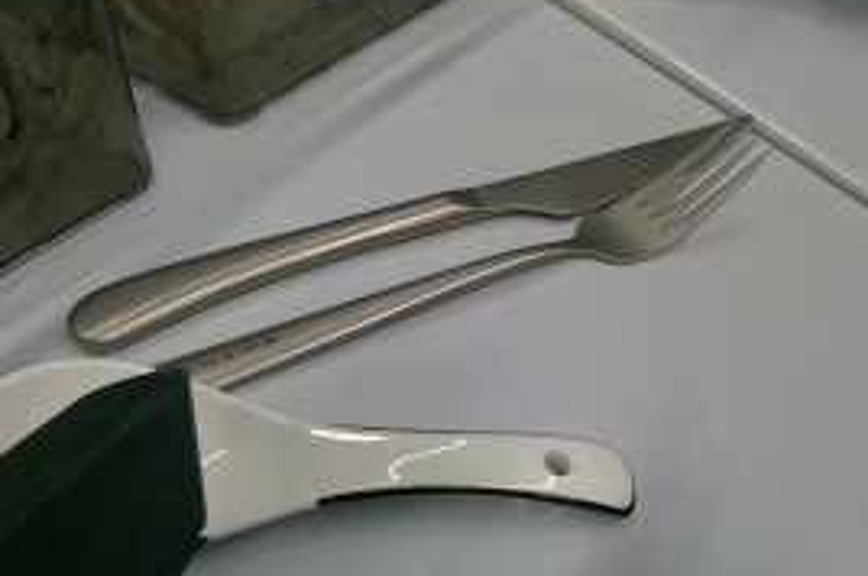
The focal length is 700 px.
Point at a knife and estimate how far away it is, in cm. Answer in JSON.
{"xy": [127, 309], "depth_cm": 17.6}
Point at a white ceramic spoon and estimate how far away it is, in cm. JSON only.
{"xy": [286, 467], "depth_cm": 15.0}
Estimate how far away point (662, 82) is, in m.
0.28
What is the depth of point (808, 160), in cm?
25.5
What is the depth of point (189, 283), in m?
0.18
